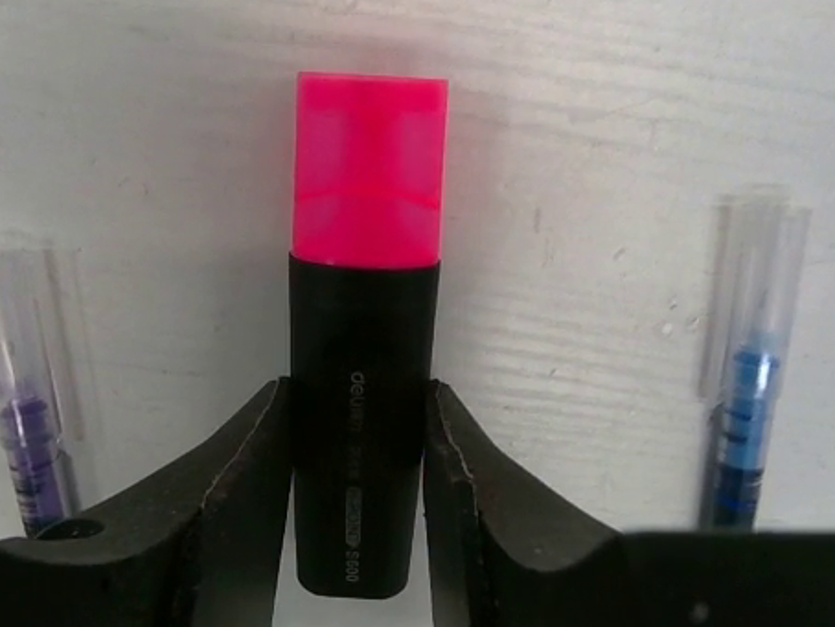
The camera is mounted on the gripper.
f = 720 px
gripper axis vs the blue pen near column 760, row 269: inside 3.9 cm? nope
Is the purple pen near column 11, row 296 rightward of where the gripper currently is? nope
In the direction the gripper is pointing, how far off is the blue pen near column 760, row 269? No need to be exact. 2 cm
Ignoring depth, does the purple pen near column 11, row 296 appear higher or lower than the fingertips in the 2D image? higher
